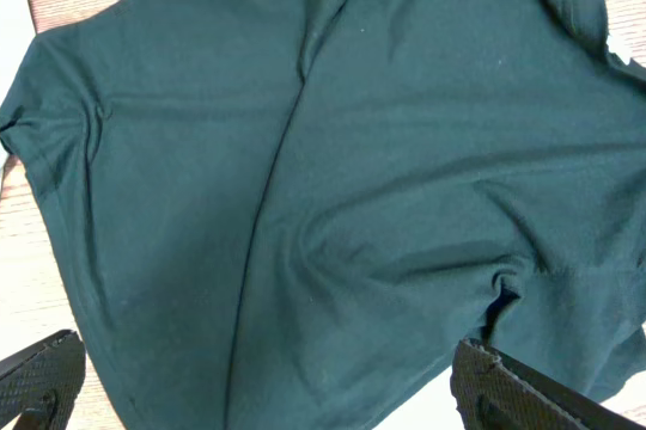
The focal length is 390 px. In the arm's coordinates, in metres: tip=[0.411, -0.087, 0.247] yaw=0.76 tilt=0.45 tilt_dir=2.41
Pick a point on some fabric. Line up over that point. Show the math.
Fabric: at (339, 174)
Where the gripper would land: (279, 251)
Offset right in the image ~ 0.051 m
Offset up in the image ~ 0.069 m
Image right, in the arm's axes = (cos(yaw), sin(yaw)) = (cos(0.76), sin(0.76)) = (0.725, 0.689)
Image up, in the arm's axes = (-sin(yaw), cos(yaw)) = (-0.689, 0.725)
Move = offset right * image right + offset up * image up = 0.051 * (0.725, 0.689) + 0.069 * (-0.689, 0.725) = (-0.011, 0.085) m
Goal = tip + move = (0.411, -0.087) + (-0.011, 0.085) = (0.400, -0.002) m
Distance to move = sqrt((-0.011)**2 + 0.085**2) = 0.086 m
Lined up before moving (within 0.02 m)? 0.086 >= 0.02, so no
